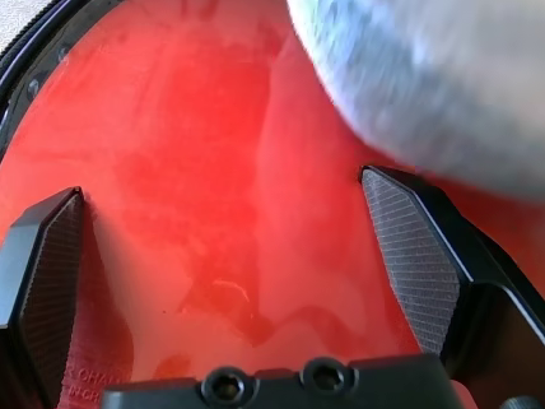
The scene depth at the ping-pong paddle seen at (206, 179) is 128 millimetres.
The camera is separated from pixel (22, 322) by 77 millimetres.
The z-distance from the camera to pixel (97, 322) is 114 millimetres.
The real-world distance between pixel (97, 322) and the ping-pong paddle seen at (206, 179) is approximately 43 millimetres.
